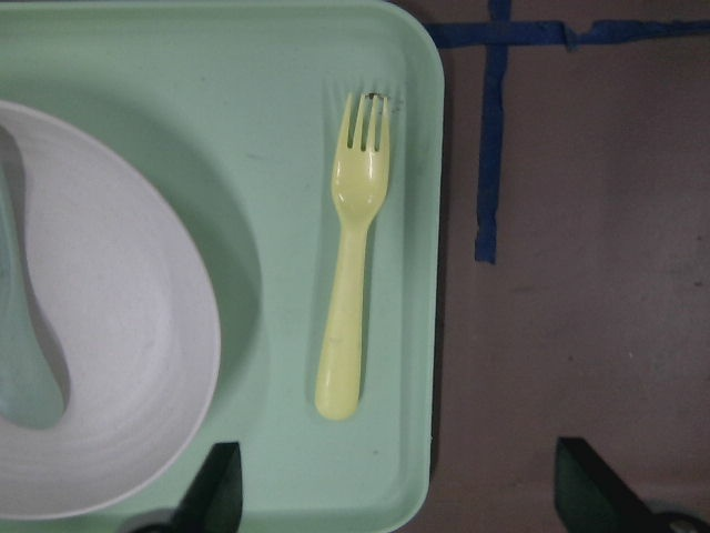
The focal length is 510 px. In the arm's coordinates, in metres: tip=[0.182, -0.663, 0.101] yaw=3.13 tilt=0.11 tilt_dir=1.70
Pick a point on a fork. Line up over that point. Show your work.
Fork: pixel (361, 166)
Where the gripper would land: (378, 341)
Offset right in the image ~ -0.008 m
Offset up in the image ~ 0.087 m
Image right, in the arm's axes = (cos(yaw), sin(yaw)) = (cos(3.13), sin(3.13)) = (-1.000, 0.012)
Image up, in the arm's axes = (-sin(yaw), cos(yaw)) = (-0.012, -1.000)
Move = offset right * image right + offset up * image up = -0.008 * (-1.000, 0.012) + 0.087 * (-0.012, -1.000) = (0.007, -0.087) m
Goal = tip + move = (0.182, -0.663) + (0.007, -0.087) = (0.189, -0.750) m
Distance to move = sqrt(0.007**2 + (-0.087)**2) = 0.087 m
Lined up before the move (within 0.02 m)? 0.087 >= 0.02, so no
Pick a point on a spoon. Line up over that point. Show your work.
Spoon: pixel (30, 393)
Where the gripper would land: (378, 341)
Offset right in the image ~ -0.176 m
Offset up in the image ~ -0.022 m
Image right, in the arm's axes = (cos(yaw), sin(yaw)) = (cos(3.13), sin(3.13)) = (-1.000, 0.012)
Image up, in the arm's axes = (-sin(yaw), cos(yaw)) = (-0.012, -1.000)
Move = offset right * image right + offset up * image up = -0.176 * (-1.000, 0.012) + (-0.022) * (-0.012, -1.000) = (0.176, 0.020) m
Goal = tip + move = (0.182, -0.663) + (0.176, 0.020) = (0.358, -0.643) m
Distance to move = sqrt(0.176**2 + 0.020**2) = 0.177 m
Lined up before the move (within 0.02 m)? 0.177 >= 0.02, so no
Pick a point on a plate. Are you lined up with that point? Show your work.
Plate: pixel (122, 297)
Where the gripper would land: (378, 341)
Offset right in the image ~ -0.123 m
Offset up in the image ~ 0.027 m
Image right, in the arm's axes = (cos(yaw), sin(yaw)) = (cos(3.13), sin(3.13)) = (-1.000, 0.012)
Image up, in the arm's axes = (-sin(yaw), cos(yaw)) = (-0.012, -1.000)
Move = offset right * image right + offset up * image up = -0.123 * (-1.000, 0.012) + 0.027 * (-0.012, -1.000) = (0.123, -0.028) m
Goal = tip + move = (0.182, -0.663) + (0.123, -0.028) = (0.305, -0.691) m
Distance to move = sqrt(0.123**2 + (-0.028)**2) = 0.126 m
Lined up (within 0.02 m)? 0.126 >= 0.02, so no
